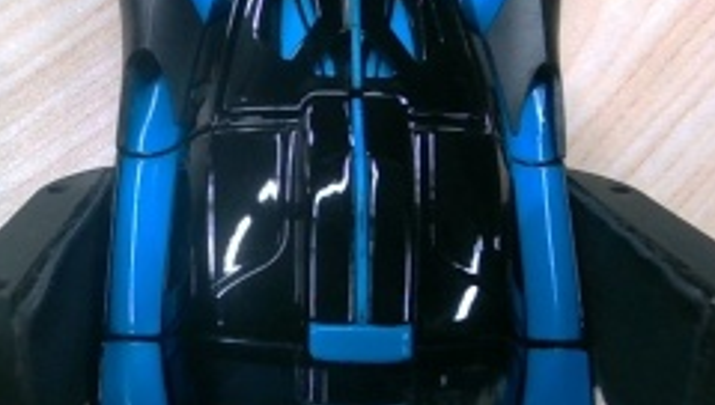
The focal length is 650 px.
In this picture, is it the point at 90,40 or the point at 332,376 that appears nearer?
the point at 332,376

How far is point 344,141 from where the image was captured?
3.03 inches

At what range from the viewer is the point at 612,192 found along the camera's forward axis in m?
0.088

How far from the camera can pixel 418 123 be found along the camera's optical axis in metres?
0.080

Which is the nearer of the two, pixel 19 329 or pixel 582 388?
pixel 19 329

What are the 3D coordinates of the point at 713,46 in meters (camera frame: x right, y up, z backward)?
(0.068, 0.030, -0.133)

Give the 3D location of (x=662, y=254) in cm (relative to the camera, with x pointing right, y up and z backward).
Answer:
(3.2, -0.5, -7.5)

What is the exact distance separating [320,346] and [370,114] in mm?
28

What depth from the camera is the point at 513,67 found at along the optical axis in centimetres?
8.4

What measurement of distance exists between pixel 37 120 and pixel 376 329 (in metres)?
0.071

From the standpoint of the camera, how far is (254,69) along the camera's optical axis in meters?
0.078

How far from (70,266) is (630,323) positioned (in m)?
0.064

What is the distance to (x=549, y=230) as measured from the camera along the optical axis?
8.3 centimetres

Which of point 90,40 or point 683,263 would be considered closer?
point 683,263

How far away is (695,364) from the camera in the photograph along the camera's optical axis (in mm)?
69

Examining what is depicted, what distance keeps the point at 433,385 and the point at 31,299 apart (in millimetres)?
46

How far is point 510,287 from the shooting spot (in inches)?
3.20

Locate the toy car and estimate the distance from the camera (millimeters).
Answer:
(350, 183), 76 millimeters
